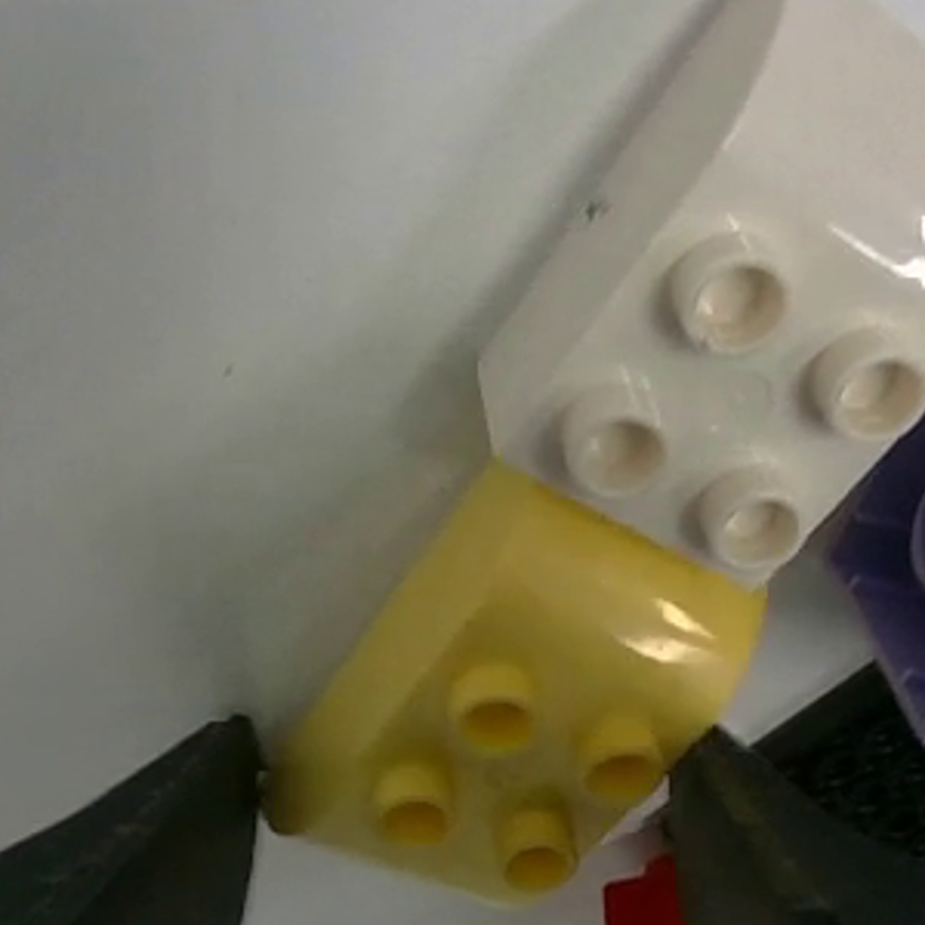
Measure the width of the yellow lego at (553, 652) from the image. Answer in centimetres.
3.5

